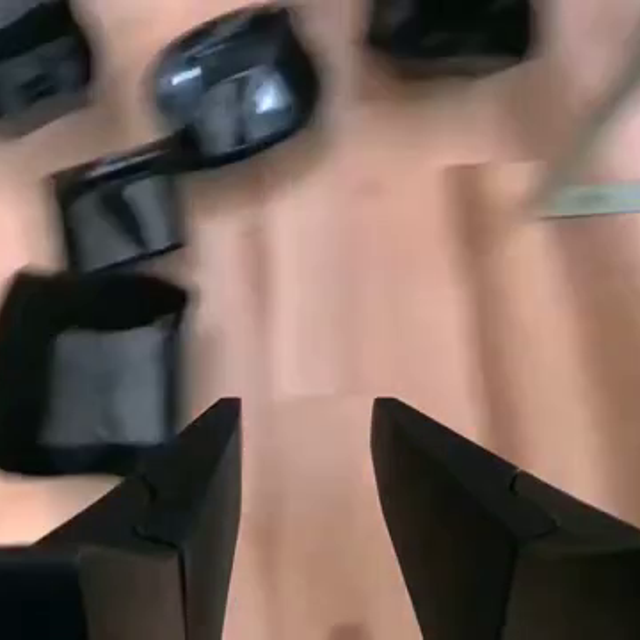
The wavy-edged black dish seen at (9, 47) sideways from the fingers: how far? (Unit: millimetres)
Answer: 148 mm left
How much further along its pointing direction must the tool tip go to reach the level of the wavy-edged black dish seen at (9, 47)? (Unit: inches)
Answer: Approx. 9.7 in
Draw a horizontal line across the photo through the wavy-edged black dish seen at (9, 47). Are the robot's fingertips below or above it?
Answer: Below
